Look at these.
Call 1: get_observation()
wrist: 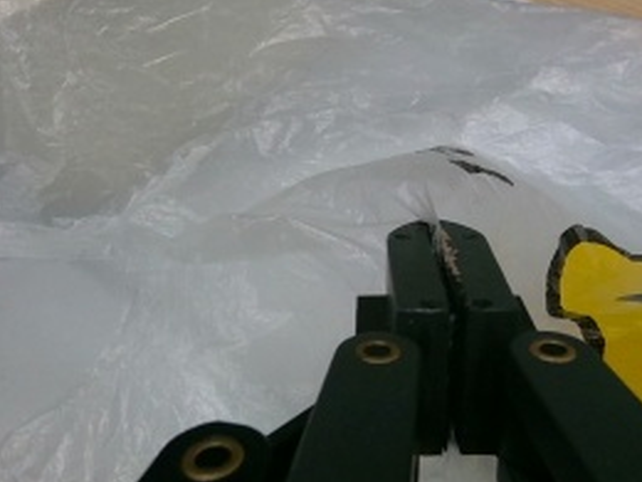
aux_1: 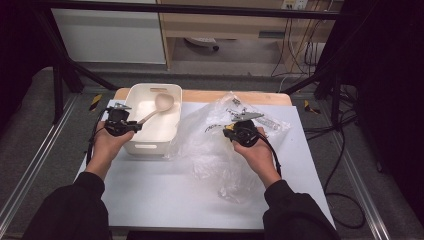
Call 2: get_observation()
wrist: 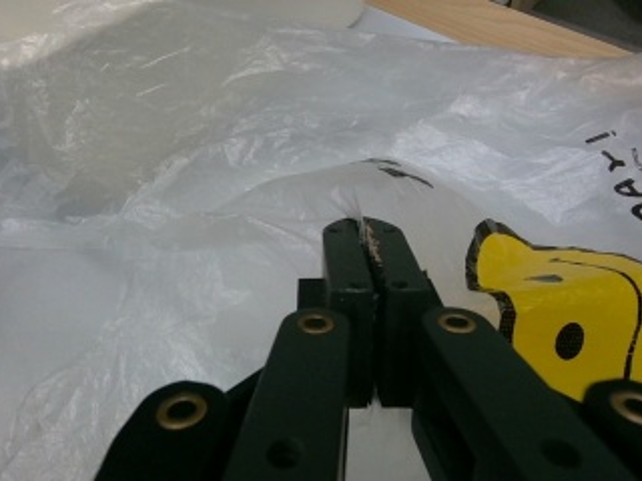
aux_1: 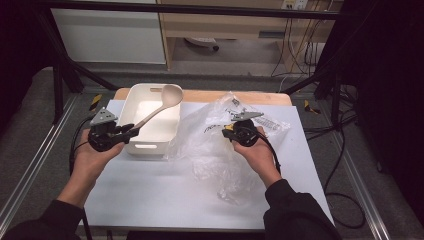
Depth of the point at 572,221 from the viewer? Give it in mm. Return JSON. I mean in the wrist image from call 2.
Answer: {"estimate_mm": 208}
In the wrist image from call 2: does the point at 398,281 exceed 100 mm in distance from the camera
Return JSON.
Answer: {"estimate": false}
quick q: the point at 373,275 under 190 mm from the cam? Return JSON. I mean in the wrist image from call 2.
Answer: {"estimate": true}
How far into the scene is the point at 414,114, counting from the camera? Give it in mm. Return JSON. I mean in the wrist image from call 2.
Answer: {"estimate_mm": 255}
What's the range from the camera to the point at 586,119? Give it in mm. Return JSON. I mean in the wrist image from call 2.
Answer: {"estimate_mm": 230}
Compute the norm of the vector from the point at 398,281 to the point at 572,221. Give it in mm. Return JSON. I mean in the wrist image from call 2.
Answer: {"estimate_mm": 164}
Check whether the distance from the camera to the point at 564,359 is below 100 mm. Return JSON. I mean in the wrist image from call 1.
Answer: {"estimate": true}
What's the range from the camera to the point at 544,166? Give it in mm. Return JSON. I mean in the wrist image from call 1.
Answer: {"estimate_mm": 221}
